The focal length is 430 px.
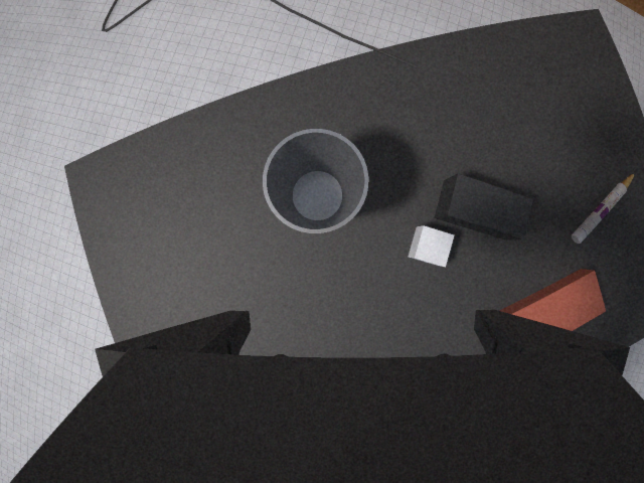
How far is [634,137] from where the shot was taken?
16.99 inches

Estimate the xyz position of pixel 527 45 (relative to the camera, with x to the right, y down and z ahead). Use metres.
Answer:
(0.237, -0.230, 0.432)

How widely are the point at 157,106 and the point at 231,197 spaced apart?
135 mm

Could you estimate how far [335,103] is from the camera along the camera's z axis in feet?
1.42

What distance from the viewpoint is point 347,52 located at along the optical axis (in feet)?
1.42

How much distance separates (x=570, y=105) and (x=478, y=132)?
0.13 meters

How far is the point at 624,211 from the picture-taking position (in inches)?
17.00

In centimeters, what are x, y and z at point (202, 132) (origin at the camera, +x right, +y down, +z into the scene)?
(-12.5, -11.3, 43.3)

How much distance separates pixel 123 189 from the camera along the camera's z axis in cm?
43.3

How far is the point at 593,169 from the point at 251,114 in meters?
0.39

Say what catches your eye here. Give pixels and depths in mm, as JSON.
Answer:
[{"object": "cup", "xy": [315, 180], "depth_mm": 429}, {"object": "box", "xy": [484, 207], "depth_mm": 382}, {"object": "block", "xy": [431, 246], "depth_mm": 401}, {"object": "marker", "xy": [602, 210], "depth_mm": 418}]

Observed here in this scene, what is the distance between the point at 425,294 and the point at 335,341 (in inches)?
4.07

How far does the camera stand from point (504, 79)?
0.43m

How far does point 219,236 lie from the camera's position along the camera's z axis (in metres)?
0.43

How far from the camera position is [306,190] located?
0.43m
